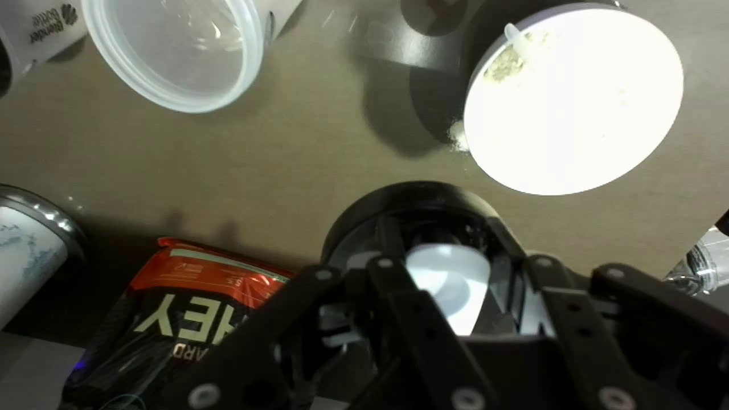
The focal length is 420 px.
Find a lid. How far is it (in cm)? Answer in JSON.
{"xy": [570, 113], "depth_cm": 36.3}
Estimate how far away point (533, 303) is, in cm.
11.8
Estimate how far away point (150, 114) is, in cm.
49.0
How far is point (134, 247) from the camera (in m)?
0.65
